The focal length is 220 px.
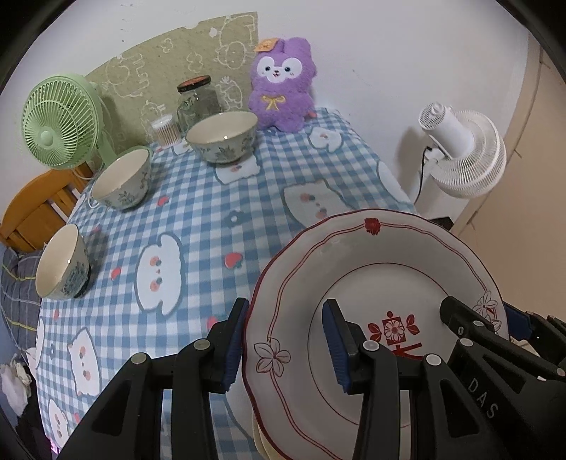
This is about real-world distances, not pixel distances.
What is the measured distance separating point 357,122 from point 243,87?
1.081 feet

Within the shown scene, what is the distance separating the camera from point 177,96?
0.38m

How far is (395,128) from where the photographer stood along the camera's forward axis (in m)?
0.55

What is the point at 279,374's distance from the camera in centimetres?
9.5

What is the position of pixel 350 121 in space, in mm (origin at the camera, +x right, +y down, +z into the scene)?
(183, -355, 523)

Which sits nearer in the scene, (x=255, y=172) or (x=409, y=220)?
(x=409, y=220)

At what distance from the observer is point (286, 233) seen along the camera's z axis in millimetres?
262

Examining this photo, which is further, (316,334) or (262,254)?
(262,254)

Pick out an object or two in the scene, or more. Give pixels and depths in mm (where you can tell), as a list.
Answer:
- small cotton swab box (164, 130): 376 mm
- purple plush toy (281, 94): 339 mm
- wooden chair (32, 205)
- glass jar (198, 99)
- green fan (58, 122)
- blue checked table (212, 219): 283 mm

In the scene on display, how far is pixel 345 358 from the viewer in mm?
73

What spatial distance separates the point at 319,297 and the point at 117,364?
0.25 metres

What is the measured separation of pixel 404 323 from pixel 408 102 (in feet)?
2.17

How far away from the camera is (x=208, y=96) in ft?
1.12

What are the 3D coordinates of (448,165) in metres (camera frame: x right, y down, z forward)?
(0.454, -0.227, 0.449)

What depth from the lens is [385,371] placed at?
61mm

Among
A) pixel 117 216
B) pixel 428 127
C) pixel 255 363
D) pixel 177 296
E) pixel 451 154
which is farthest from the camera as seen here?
pixel 451 154

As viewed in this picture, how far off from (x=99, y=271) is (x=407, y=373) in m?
0.38

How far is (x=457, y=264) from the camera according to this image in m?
0.12
